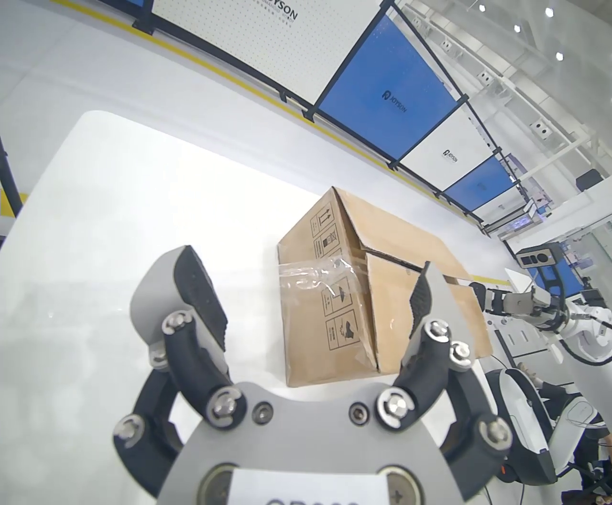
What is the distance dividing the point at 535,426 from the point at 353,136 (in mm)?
2997

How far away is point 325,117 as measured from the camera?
2.393 m

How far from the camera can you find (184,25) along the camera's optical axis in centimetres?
155.0

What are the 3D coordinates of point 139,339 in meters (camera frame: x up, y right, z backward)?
(-0.096, -0.190, -0.244)

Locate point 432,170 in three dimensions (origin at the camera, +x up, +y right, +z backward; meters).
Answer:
(1.241, 1.829, -3.393)

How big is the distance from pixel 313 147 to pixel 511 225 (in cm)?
539.7

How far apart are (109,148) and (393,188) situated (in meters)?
2.910

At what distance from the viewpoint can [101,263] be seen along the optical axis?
25.6 cm

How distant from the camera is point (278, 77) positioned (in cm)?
197.9

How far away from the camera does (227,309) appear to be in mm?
319

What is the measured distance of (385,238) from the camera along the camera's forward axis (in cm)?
30.1

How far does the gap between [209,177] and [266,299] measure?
24.6cm

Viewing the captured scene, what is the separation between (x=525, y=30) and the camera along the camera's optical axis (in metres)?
3.860

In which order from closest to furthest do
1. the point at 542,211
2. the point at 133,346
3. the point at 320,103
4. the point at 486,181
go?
the point at 133,346 → the point at 320,103 → the point at 486,181 → the point at 542,211

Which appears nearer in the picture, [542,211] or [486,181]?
[486,181]

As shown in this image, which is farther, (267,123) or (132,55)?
(267,123)

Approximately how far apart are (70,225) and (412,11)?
25.132ft

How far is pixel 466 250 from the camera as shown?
3.435 metres

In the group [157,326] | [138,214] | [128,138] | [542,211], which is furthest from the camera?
[542,211]

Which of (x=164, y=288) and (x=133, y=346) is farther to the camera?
(x=133, y=346)

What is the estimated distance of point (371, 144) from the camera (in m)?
2.808

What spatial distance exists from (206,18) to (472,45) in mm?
6179

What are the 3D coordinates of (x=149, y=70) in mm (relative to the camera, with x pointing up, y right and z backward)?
(1165, -1032, -1360)
